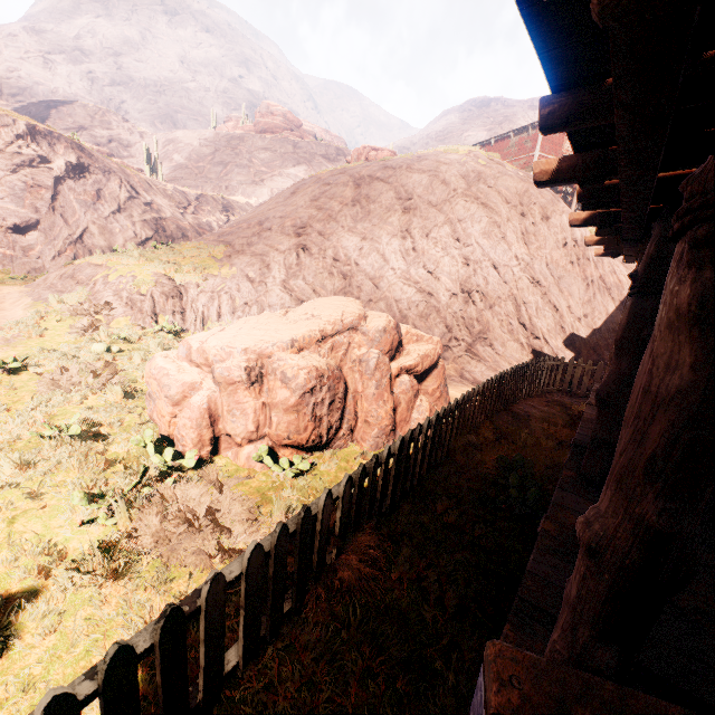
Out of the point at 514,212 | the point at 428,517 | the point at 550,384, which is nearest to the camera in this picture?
the point at 428,517

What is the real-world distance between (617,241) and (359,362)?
172 inches

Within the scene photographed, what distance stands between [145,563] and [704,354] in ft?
13.2

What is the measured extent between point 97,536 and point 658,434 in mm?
4267

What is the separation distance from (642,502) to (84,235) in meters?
29.0

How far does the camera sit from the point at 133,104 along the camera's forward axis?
69.5 meters

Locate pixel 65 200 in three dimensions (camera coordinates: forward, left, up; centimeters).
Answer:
(2291, 1872, 1006)

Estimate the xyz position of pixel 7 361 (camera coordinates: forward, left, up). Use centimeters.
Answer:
(752, 736, -8)

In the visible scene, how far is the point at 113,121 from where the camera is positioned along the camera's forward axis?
189ft

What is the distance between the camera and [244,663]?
2.38 m

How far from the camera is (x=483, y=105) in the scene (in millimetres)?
69062

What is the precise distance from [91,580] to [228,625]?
1.18 metres

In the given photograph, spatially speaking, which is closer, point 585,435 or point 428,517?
point 428,517

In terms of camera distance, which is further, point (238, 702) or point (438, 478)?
point (438, 478)

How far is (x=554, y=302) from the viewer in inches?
478

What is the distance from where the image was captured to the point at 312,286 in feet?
41.6

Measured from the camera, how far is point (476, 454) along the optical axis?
548cm

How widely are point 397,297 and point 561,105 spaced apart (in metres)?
10.5

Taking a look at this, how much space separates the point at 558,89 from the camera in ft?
5.53

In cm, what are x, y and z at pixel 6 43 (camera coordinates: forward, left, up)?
(6562, 6450, 5773)

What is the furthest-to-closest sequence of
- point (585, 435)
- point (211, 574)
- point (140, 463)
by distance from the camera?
point (585, 435) > point (140, 463) > point (211, 574)

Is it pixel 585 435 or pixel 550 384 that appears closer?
pixel 585 435

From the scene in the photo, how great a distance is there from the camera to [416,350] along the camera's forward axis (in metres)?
6.63
